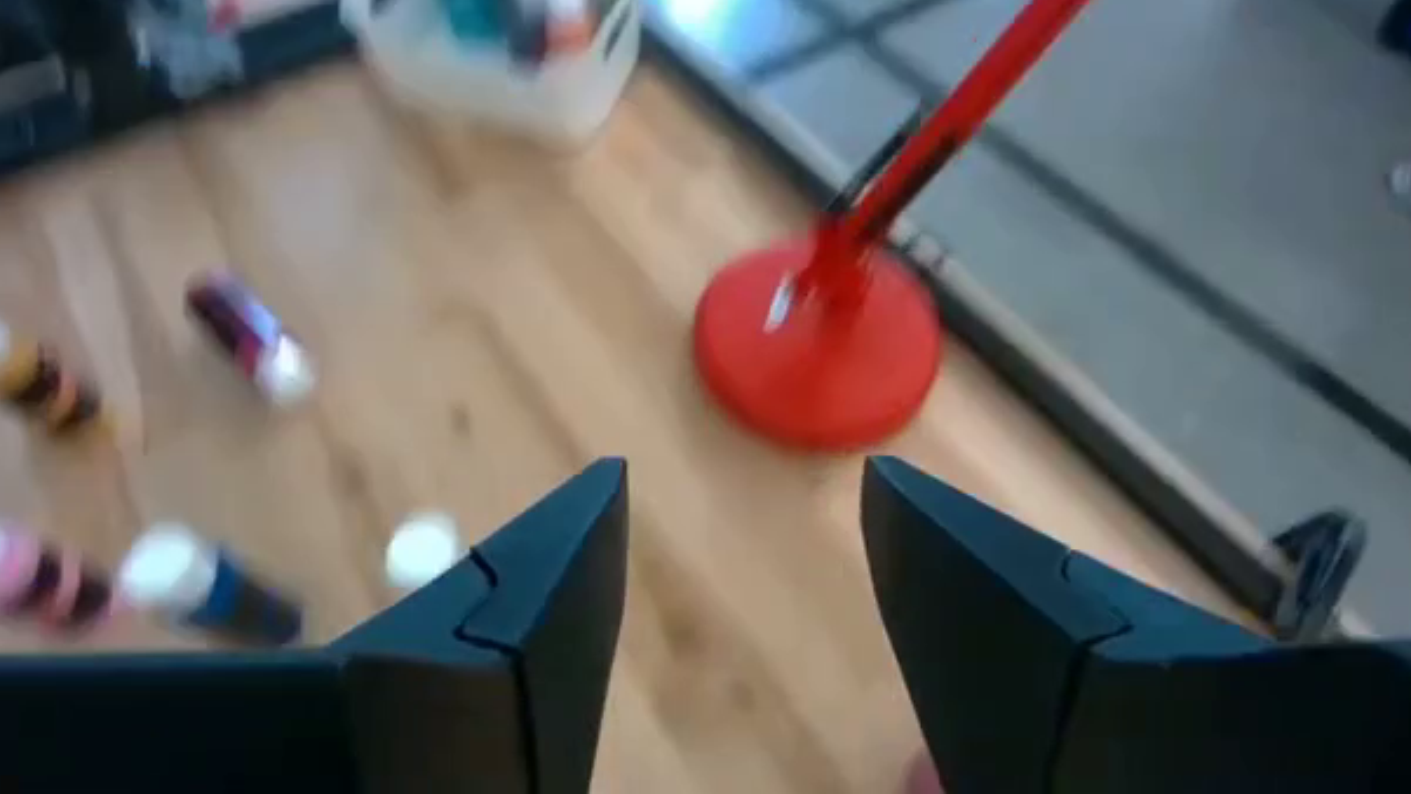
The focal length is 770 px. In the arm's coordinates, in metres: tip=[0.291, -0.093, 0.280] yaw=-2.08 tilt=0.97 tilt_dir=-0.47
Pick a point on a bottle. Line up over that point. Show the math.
Bottle: pixel (24, 374)
Going straight down, the gripper lands at: (748, 768)
Gap right in the picture ≈ -0.363 m
Gap up in the picture ≈ 0.168 m
Picture right, in the arm's axes = (cos(yaw), sin(yaw)) = (cos(-2.08), sin(-2.08)) = (-0.487, -0.873)
Picture up, in the arm's axes = (-sin(yaw), cos(yaw)) = (0.873, -0.487)
Move = gap right * picture right + gap up * picture up = -0.363 * (-0.487, -0.873) + 0.168 * (0.873, -0.487) = (0.323, 0.235) m
New position = tip + move = (0.291, -0.093) + (0.323, 0.235) = (0.614, 0.142) m
Length of the move = sqrt(0.323^2 + 0.235^2) = 0.399 m
Lined up before moving (within 0.02 m)? 0.399 >= 0.02, so no
